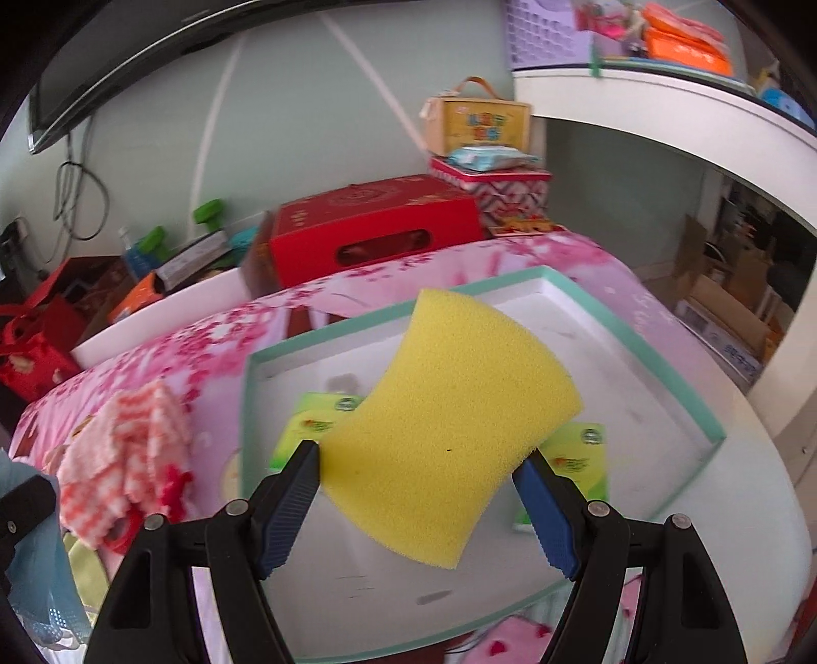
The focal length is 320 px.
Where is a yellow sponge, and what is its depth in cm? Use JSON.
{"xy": [469, 393], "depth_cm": 10.2}
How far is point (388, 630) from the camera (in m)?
0.116
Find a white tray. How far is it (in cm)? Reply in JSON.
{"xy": [344, 598], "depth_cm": 13.1}
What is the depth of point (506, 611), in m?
0.106
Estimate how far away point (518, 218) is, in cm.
54.0
